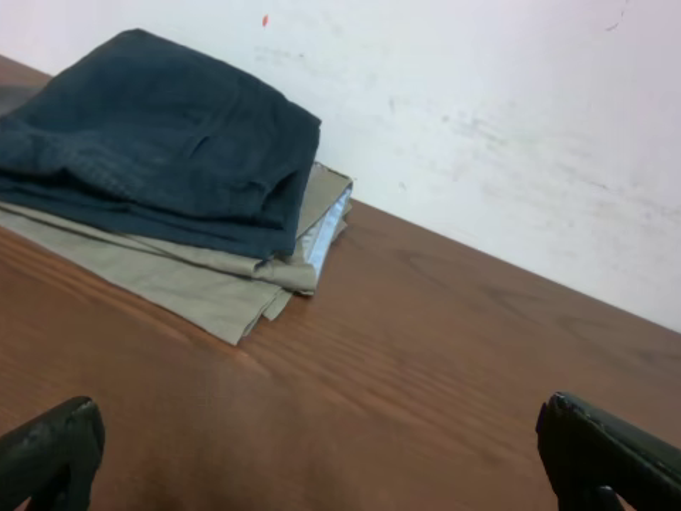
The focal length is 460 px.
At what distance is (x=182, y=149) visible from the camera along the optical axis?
42.1 centimetres

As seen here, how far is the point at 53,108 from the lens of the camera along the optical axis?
1.254 feet

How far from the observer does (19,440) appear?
2.70 inches

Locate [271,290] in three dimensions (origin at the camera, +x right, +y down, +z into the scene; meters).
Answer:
(-0.056, 0.028, 0.374)

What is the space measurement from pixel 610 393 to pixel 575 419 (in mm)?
448

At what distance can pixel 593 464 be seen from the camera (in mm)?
78

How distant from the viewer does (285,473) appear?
26.6 cm

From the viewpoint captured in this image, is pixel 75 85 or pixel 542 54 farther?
pixel 542 54

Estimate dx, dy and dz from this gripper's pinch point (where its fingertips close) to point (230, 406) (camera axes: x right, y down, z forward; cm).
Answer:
(-6.5, 6.2, 19.4)

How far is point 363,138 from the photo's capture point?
1.905 ft

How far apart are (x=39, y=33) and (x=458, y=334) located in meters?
0.635

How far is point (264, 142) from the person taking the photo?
46.3 cm

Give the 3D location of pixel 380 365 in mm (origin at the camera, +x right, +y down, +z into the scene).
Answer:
(32, 88, 372)

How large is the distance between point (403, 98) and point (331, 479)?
0.430 m

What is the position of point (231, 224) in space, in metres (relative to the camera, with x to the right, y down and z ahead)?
(-0.092, -0.026, 0.387)

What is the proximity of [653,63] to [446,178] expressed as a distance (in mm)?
242

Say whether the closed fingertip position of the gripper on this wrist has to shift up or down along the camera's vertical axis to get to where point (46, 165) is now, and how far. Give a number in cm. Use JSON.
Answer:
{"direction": "up", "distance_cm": 10.2}

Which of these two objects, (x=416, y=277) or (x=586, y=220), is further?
(x=586, y=220)

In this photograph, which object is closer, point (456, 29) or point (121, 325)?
point (121, 325)

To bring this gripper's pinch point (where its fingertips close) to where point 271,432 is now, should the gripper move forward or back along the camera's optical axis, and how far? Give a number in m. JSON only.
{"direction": "forward", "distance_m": 0.190}

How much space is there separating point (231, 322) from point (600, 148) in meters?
0.468

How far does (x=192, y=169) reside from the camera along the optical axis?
0.402 meters

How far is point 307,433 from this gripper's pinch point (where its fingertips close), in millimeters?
215

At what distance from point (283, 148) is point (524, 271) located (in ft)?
1.204

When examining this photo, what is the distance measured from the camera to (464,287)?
0.531 metres

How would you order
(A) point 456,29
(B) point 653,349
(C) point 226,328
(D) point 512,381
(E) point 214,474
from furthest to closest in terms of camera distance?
(B) point 653,349 > (A) point 456,29 > (D) point 512,381 > (C) point 226,328 > (E) point 214,474

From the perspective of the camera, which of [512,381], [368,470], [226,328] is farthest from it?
[512,381]
